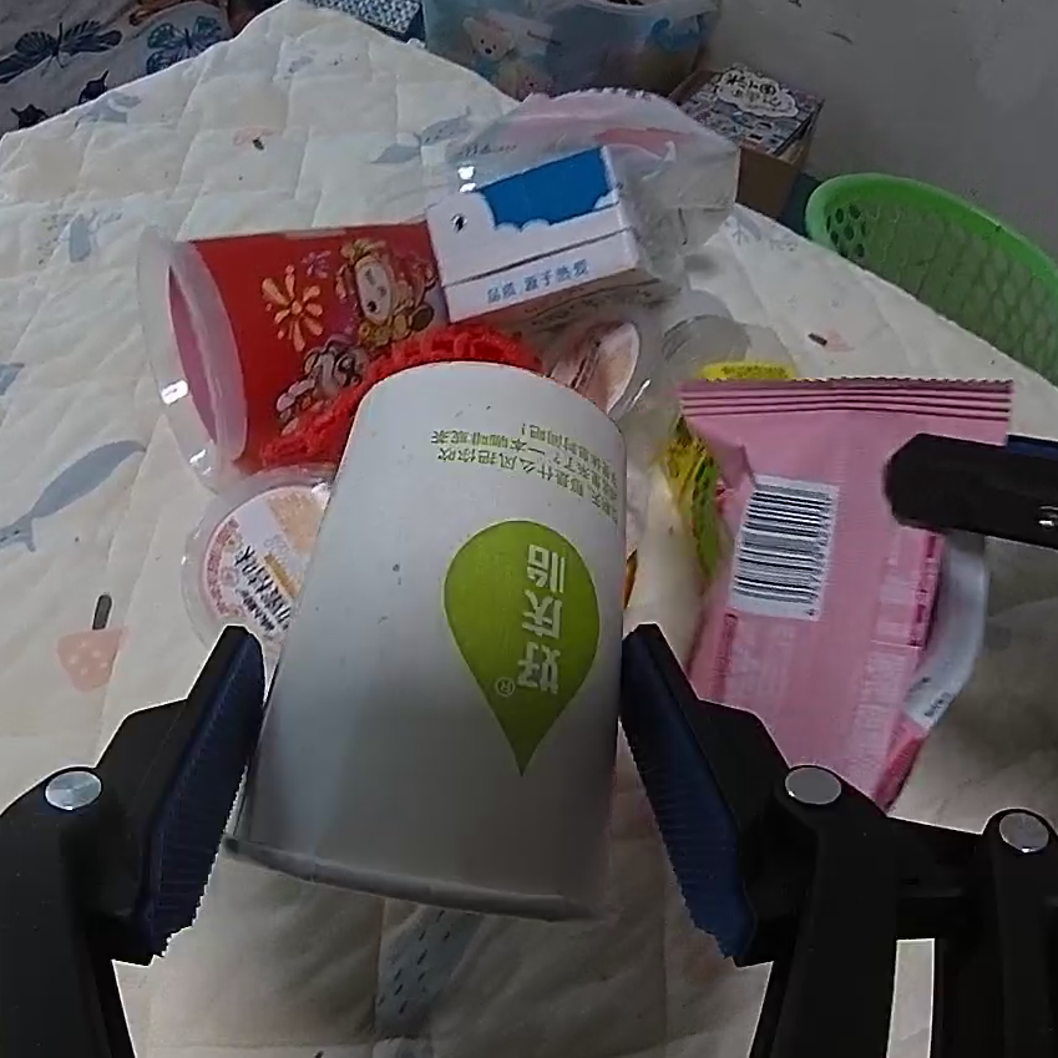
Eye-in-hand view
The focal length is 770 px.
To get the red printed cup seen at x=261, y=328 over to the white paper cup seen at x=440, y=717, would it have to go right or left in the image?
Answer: Right.
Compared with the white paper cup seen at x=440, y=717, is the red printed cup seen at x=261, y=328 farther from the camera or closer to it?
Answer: Farther.
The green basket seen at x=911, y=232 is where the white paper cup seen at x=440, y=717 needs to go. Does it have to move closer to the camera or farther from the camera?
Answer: Farther.
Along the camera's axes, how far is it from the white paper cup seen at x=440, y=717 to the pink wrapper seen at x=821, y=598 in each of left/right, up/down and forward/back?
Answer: Right: 0.082 m, up: 0.000 m, forward: 0.059 m.
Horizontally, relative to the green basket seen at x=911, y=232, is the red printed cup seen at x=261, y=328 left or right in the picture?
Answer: Left.
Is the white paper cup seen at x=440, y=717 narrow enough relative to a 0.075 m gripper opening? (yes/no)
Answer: Yes.
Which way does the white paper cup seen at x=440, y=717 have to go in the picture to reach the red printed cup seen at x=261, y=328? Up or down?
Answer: Up.
